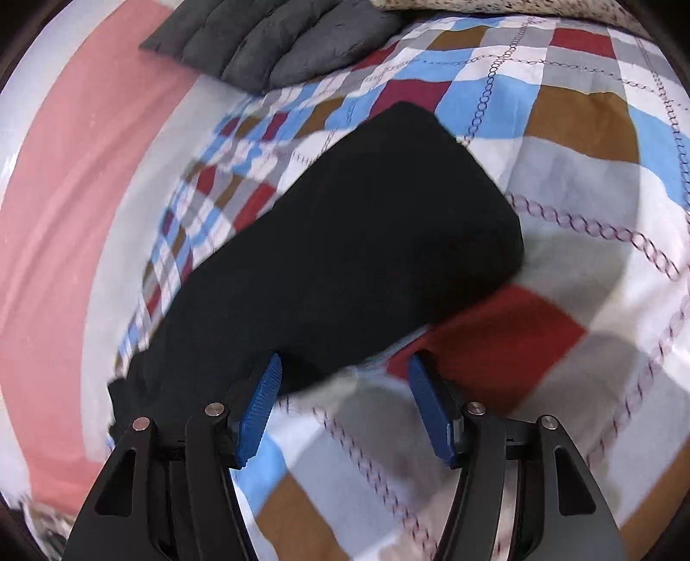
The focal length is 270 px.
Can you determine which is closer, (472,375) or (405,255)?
(472,375)

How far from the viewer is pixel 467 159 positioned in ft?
0.345

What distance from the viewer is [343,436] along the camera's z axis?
0.388ft

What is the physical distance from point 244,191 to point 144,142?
1.618 feet

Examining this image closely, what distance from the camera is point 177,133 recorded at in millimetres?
530

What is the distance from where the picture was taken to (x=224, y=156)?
0.479m

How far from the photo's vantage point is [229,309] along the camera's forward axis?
0.168 m

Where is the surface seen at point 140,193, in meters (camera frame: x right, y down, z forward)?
(-0.557, -0.267, 0.538)

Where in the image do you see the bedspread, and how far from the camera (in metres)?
(538, 337), 0.075 metres

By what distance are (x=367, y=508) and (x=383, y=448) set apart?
0.110 ft

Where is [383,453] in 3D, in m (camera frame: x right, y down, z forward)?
(0.018, 0.074, 0.103)

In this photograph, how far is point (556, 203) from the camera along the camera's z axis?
83 mm

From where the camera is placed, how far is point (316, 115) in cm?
29.4

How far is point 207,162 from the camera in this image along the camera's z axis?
20.89 inches

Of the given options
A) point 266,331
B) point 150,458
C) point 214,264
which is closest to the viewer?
point 150,458

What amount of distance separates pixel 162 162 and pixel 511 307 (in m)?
0.806

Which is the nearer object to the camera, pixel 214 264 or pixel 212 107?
pixel 214 264

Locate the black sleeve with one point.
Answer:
(345, 241)

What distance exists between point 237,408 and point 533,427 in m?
0.097
